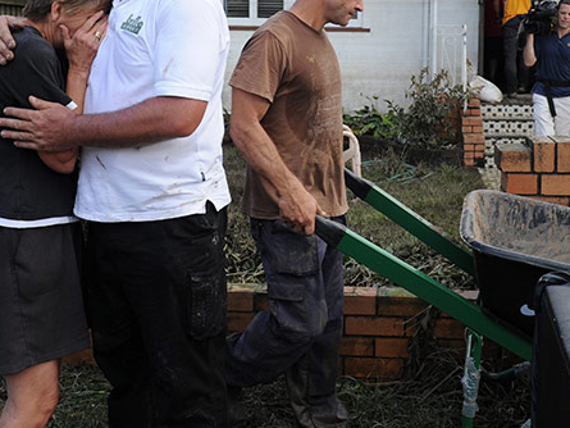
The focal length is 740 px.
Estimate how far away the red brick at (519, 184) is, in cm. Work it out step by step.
Endpoints: (500, 184), (538, 184)
Real span ≈ 18.6 cm
Apparent span = 538 - 500 = 38 px
Depth = focal length * real span / apparent span = 740 * 18.6 / 38 = 362.2 cm
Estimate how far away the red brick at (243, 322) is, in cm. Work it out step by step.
Endpoints: (228, 316), (255, 316)
Real span ≈ 12.0 cm
Apparent span = 255 - 228 = 27 px
Depth = focal length * real span / apparent span = 740 * 12.0 / 27 = 328.9 cm
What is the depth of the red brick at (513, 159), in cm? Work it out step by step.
Endpoints: (494, 158), (531, 158)
Real span ≈ 18.2 cm
Apparent span = 531 - 494 = 37 px
Depth = focal length * real span / apparent span = 740 * 18.2 / 37 = 364.0 cm
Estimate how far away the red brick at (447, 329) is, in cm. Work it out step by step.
Endpoints: (433, 329), (464, 329)
Real span ≈ 13.5 cm
Apparent span = 464 - 433 = 31 px
Depth = focal length * real span / apparent span = 740 * 13.5 / 31 = 322.3 cm
